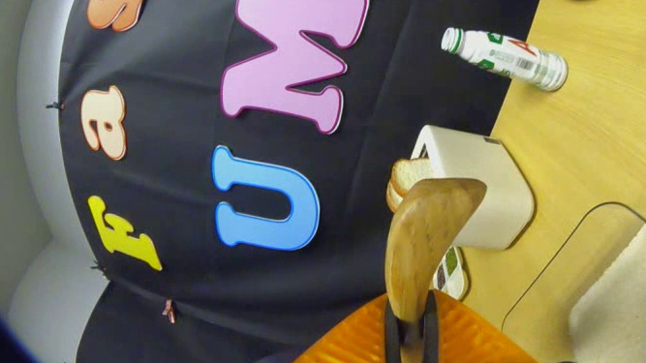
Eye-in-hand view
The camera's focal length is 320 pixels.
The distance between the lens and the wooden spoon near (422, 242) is 10.5 cm.
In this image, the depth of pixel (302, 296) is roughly 88.5 cm.
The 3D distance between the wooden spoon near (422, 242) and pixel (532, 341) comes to 39.9 cm.
